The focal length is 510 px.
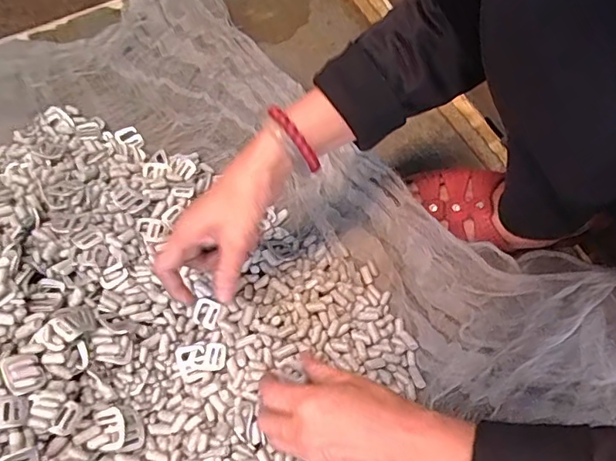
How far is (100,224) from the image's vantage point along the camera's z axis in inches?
20.36

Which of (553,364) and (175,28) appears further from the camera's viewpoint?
(175,28)

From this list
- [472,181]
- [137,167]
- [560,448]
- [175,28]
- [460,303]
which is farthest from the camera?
[175,28]

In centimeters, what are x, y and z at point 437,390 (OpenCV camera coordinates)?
(11.8, 14.6, 45.4)

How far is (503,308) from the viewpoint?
17.66 inches

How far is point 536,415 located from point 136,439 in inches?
13.85

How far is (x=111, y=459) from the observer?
0.427 m

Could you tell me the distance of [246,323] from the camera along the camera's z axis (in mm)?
484

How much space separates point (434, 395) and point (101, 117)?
49.5cm

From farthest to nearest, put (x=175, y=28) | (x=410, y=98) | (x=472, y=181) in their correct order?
(x=175, y=28) > (x=472, y=181) > (x=410, y=98)

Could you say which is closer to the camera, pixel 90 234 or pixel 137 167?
pixel 90 234

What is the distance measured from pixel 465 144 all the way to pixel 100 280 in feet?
1.413

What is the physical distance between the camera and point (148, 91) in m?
0.627

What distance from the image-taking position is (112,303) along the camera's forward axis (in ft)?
1.591

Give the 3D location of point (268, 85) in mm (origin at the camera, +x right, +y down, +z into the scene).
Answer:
(-46, -177, 632)

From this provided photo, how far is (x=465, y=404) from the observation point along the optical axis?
0.448 m

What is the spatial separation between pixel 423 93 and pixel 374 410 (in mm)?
245

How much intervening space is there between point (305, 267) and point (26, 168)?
0.320m

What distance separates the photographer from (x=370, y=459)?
355 millimetres

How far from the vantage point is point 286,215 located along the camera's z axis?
56.3 centimetres

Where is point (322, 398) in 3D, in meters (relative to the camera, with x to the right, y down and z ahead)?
(0.011, 0.121, 0.365)

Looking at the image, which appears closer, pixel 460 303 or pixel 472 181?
pixel 460 303

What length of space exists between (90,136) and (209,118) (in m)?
0.137
